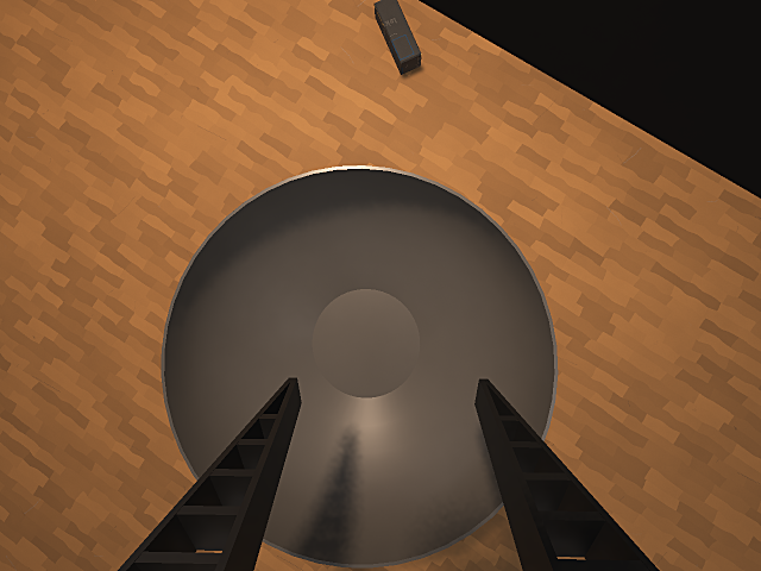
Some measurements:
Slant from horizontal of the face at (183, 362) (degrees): 69
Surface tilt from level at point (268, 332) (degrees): 35
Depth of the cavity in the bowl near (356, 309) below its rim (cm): 7.2
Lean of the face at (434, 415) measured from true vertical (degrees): 55
